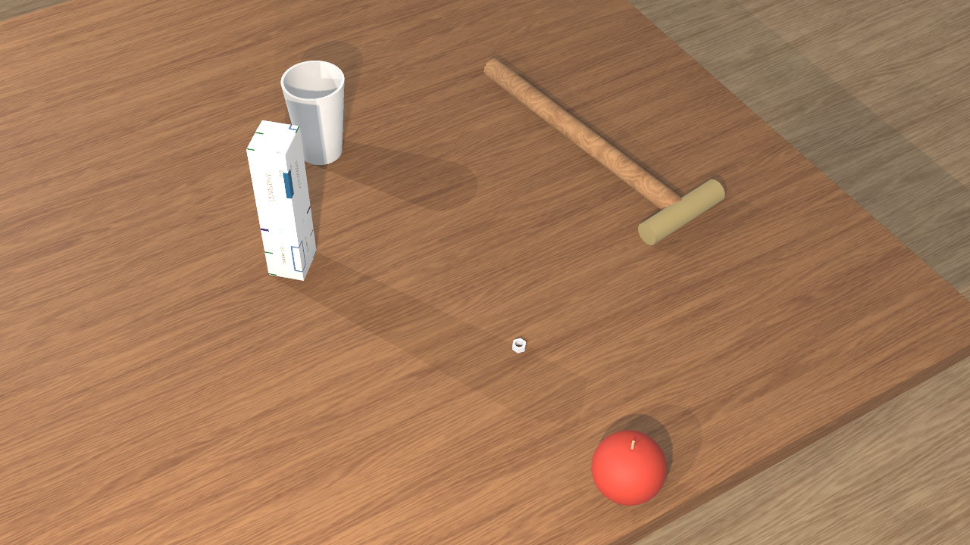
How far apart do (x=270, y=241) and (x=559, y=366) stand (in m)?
0.325

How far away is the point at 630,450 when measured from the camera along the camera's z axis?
1099mm

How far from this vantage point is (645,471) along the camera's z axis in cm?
109.3

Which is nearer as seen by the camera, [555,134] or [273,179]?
[273,179]

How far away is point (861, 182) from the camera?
92.66 inches

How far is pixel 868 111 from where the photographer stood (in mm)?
2494

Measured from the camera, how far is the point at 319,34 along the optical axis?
160.4 cm

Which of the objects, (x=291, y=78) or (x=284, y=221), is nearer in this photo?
(x=284, y=221)

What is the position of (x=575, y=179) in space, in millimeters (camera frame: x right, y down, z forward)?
(104, -108, 1426)

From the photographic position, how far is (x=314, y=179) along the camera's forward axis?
55.95 inches

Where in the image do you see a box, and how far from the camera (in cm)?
[282, 198], 122.8 cm

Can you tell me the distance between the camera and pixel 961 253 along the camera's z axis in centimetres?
223.2

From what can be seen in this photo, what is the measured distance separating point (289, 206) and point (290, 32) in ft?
1.480

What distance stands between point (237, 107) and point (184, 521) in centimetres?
57.6

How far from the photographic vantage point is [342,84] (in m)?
1.372

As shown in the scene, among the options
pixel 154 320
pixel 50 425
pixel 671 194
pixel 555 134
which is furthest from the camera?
pixel 555 134

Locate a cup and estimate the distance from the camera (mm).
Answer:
(316, 112), 1368 mm

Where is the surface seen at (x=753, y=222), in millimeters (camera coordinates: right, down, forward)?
(300, -56, 1382)

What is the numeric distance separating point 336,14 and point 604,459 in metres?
0.793
